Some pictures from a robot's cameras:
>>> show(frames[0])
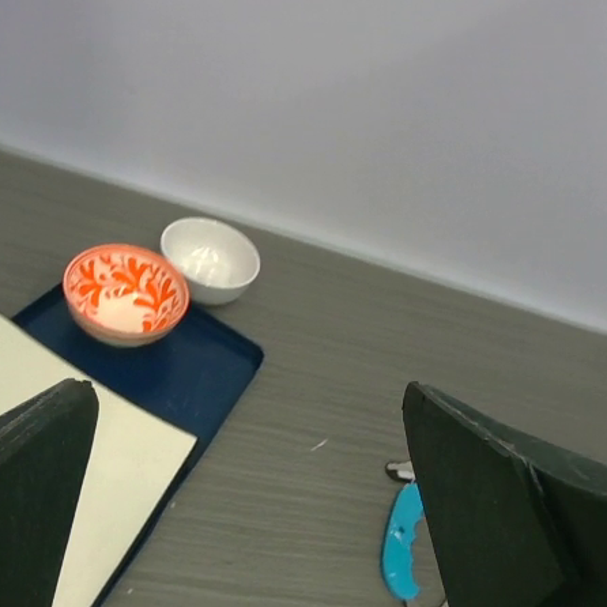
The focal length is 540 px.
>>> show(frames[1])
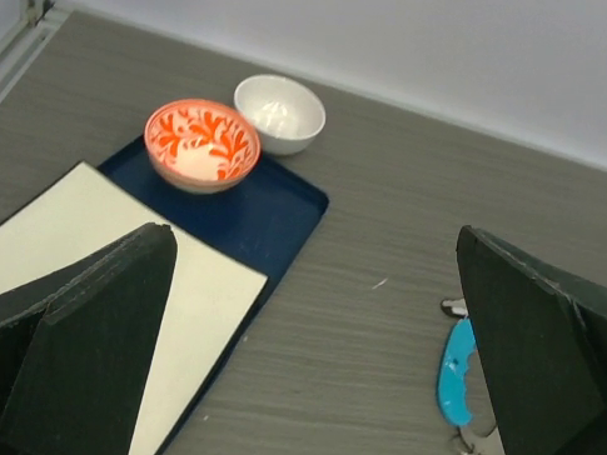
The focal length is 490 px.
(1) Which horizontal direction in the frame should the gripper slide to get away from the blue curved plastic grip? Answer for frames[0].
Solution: left
